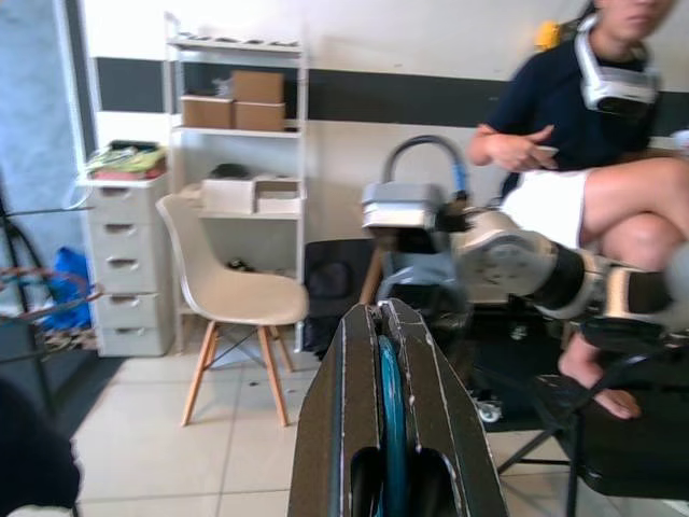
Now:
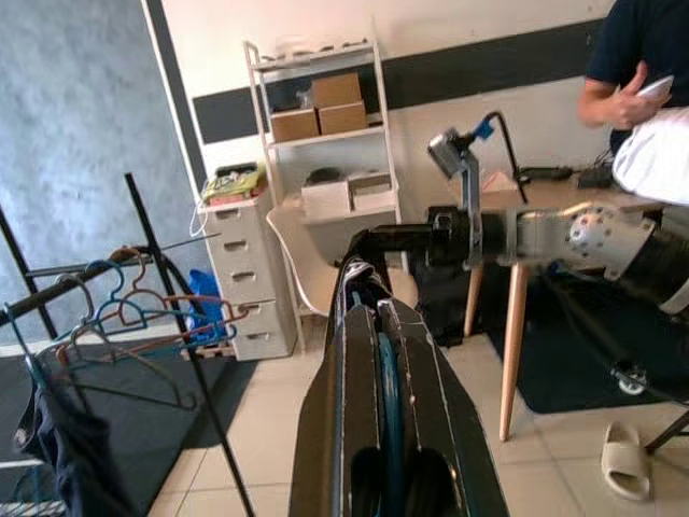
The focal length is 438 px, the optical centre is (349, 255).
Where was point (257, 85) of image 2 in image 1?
[172, 61]
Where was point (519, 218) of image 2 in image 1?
moved
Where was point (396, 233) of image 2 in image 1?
moved
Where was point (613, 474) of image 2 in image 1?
hidden
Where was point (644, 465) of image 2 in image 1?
hidden
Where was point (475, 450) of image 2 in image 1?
on the gripper
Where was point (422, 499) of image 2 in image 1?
on the gripper
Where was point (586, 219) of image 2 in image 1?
moved
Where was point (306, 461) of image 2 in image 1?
on the gripper
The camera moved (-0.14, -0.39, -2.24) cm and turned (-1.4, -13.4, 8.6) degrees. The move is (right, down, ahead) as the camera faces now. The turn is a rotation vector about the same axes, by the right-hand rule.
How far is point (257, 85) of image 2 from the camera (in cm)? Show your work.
Same point in image 1: (172, 61)
Lens distortion: small
With the camera's turn undone = (172, 61) rotated by (1.4, 13.4, -8.6) degrees = (256, 82)
Disparity in y = 82 - 85 = -3 px, too small to triangulate
Estimated depth ≈ 176.2 cm
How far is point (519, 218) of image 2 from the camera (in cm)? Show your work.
Same point in image 1: it moved, so can't triangulate
Estimated depth ≈ 41.6 cm
